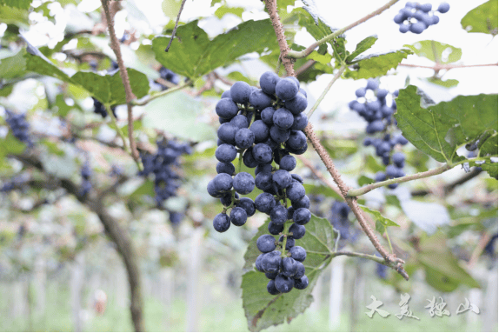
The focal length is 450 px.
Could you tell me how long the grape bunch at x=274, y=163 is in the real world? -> 0.152 metres or so.
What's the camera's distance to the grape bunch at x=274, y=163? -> It's about 0.329 metres away.
